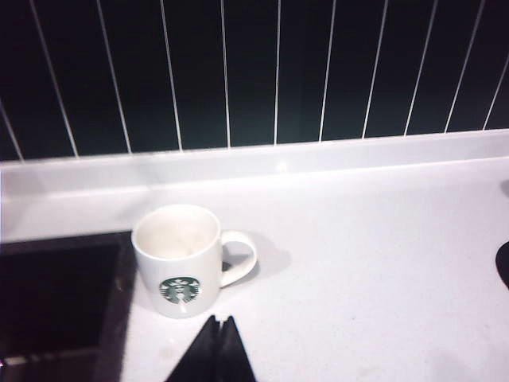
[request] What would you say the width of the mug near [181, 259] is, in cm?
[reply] 9.6 centimeters
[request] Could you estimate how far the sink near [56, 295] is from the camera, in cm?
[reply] 43.4 centimeters
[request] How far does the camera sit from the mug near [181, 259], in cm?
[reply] 33.1 centimeters
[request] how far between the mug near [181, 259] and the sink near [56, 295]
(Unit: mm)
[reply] 209 millimeters
